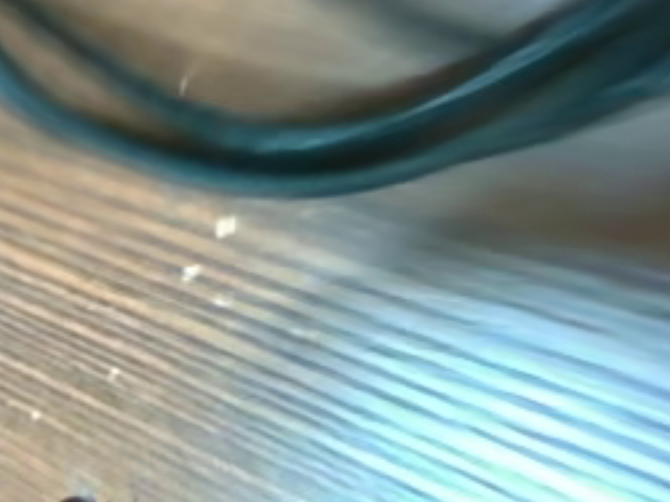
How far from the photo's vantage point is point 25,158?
0.14 meters

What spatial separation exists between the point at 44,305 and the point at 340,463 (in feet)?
0.19

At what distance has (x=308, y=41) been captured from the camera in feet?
0.38

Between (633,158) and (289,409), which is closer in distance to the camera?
(633,158)

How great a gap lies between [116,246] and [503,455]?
6.6 centimetres

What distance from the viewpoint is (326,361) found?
13.1 centimetres

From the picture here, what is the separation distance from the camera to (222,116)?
0.409 ft

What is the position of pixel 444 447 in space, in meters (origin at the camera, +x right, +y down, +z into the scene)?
(0.015, 0.028, 0.129)

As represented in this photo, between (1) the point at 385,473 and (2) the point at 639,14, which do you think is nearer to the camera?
(2) the point at 639,14

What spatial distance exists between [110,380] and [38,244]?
27mm

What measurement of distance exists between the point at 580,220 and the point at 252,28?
48 mm

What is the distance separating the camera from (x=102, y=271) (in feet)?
0.47

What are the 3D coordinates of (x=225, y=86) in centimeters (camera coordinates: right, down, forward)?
(-1.6, -2.3, 12.3)

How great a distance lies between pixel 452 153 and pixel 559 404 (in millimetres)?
35

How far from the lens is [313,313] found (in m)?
0.13

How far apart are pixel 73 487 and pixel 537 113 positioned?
11.0 centimetres

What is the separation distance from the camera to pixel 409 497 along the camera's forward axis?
13.4cm

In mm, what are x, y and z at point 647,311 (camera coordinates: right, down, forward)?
(36, 7, 113)

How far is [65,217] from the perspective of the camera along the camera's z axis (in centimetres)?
14.1

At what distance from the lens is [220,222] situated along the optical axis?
5.13 inches

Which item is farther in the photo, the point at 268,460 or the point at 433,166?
the point at 268,460
